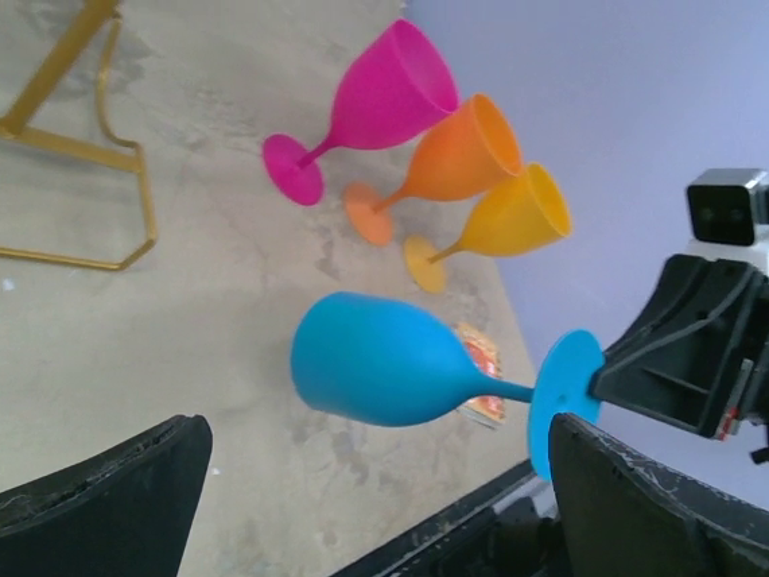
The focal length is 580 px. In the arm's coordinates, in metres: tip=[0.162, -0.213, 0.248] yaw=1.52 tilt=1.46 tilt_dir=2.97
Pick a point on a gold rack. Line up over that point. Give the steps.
Gold rack: pixel (6, 127)
Where the gripper would land: (25, 558)
Gap right in the picture ≈ -0.093 m
Gap up in the picture ≈ 0.192 m
Picture right, in the arm's axes = (cos(yaw), sin(yaw)) = (cos(1.52), sin(1.52)) = (0.051, 0.999)
Picture up, in the arm's axes = (-sin(yaw), cos(yaw)) = (-0.999, 0.051)
Move = gap right × picture right + gap up × picture up = -0.093 × (0.051, 0.999) + 0.192 × (-0.999, 0.051) = (-0.197, -0.083) m
Target = tip + move = (0.162, -0.213) + (-0.197, -0.083) = (-0.035, -0.296) m
Distance to move = √((-0.197)² + (-0.083)²) = 0.214 m
Lined up before the move (within 0.02 m)? 0.214 ≥ 0.02, so no
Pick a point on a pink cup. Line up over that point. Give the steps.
Pink cup: pixel (395, 95)
Where the gripper would land: (25, 558)
Gap right in the picture ≈ 0.099 m
Gap up in the picture ≈ 0.330 m
Picture right, in the arm's axes = (cos(yaw), sin(yaw)) = (cos(1.52), sin(1.52)) = (0.051, 0.999)
Picture up, in the arm's axes = (-sin(yaw), cos(yaw)) = (-0.999, 0.051)
Move = gap right × picture right + gap up × picture up = 0.099 × (0.051, 0.999) + 0.330 × (-0.999, 0.051) = (-0.325, 0.116) m
Target = tip + move = (0.162, -0.213) + (-0.325, 0.116) = (-0.163, -0.097) m
Distance to move = √((-0.325)² + 0.116²) = 0.345 m
Lined up before the move (within 0.02 m)? 0.345 ≥ 0.02, so no
